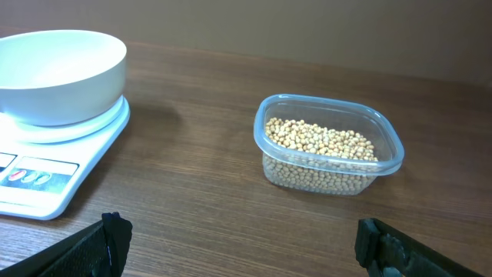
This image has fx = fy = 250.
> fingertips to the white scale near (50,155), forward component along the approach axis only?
17.5 cm
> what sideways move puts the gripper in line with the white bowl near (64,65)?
left: 26.5 cm
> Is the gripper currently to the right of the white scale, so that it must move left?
yep
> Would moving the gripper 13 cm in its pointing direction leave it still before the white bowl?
yep
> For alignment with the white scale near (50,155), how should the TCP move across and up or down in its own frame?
left: 22.2 cm, then down: 6.4 cm
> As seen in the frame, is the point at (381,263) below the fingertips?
yep
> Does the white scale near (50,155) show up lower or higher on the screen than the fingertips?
higher
